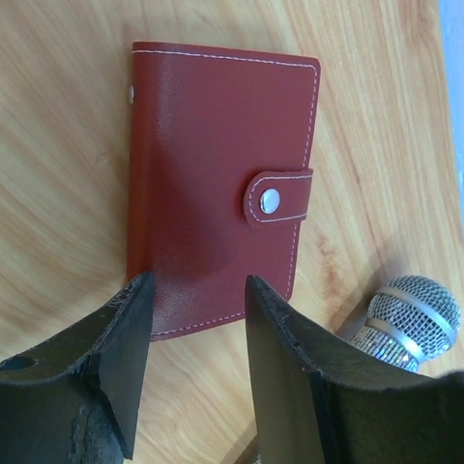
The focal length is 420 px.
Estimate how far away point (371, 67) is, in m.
0.209
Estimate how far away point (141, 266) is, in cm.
14.6
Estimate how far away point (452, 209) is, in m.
0.307
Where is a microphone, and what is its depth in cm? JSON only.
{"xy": [407, 319], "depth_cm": 23.5}
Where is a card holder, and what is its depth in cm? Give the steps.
Position in the image: (218, 174)
Edges: (219, 325), (226, 48)
Size in the image = √((226 - 219)² + (325 - 48)²) = 277 px
True size ≈ 10.3 cm
Distance = focal length × true size / size in the image = 420 × 10.3 / 277 = 15.6 cm
